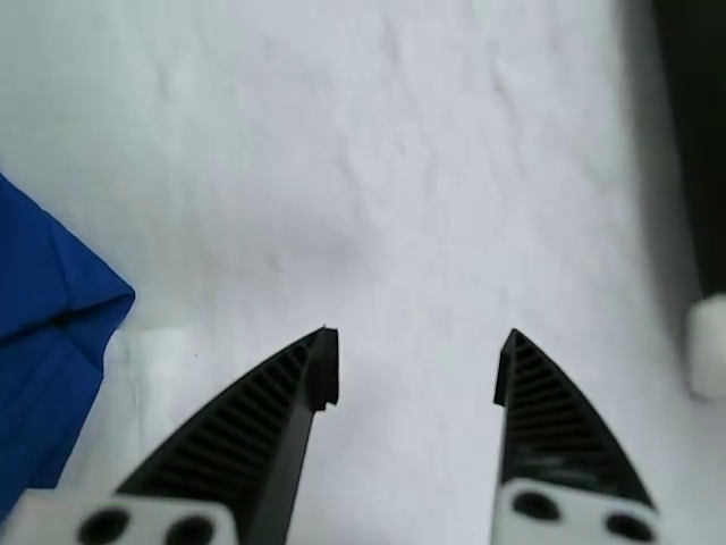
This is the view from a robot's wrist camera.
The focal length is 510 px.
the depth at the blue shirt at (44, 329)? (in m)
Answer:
0.172 m, roughly.
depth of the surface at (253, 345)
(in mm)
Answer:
187 mm, roughly.
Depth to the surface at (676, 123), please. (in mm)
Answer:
Depth: 160 mm.
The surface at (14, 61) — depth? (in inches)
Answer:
I'd say 7.1 in.
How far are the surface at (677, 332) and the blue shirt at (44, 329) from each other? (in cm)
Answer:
That's roughly 21.2 cm.
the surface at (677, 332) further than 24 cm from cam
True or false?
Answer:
False
